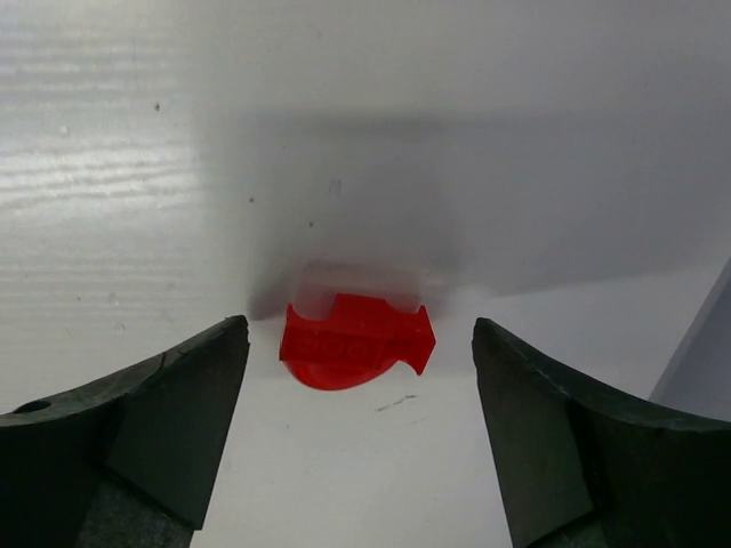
1. Depth estimate for the surface at column 62, row 300, please. Answer in cm. A rough figure will do. Answer in a sentence.
Along the camera's viewing axis, the surface at column 62, row 300 is 14 centimetres out.
2. Which is closer: the surface at column 303, row 381, the surface at column 406, row 23? Answer in a sentence.
For the surface at column 303, row 381 versus the surface at column 406, row 23, closer to the camera is the surface at column 406, row 23.
3. Report the depth value at the surface at column 99, row 81. Answer in cm. A rough figure will do. Answer in a sentence.
From where the picture was taken, the surface at column 99, row 81 is about 11 centimetres away.
4. Distance of the surface at column 581, row 520 from the lens? Answer in cm. A rough figure will do. Answer in a sentence.
Measured from the camera, the surface at column 581, row 520 is 7 centimetres away.
